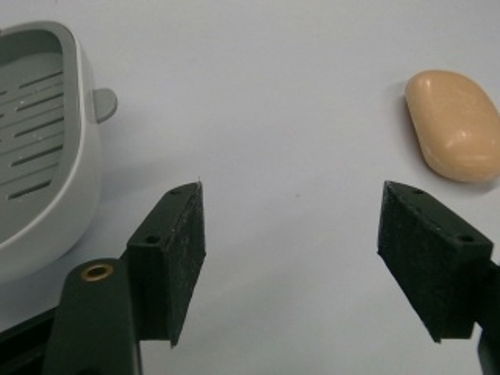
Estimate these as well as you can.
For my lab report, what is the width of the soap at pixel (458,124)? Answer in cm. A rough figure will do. approx. 5 cm
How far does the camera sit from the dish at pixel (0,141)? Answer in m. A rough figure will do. approx. 0.14 m
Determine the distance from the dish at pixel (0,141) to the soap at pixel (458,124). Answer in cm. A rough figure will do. approx. 24 cm
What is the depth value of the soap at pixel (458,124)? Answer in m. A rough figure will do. approx. 0.20 m
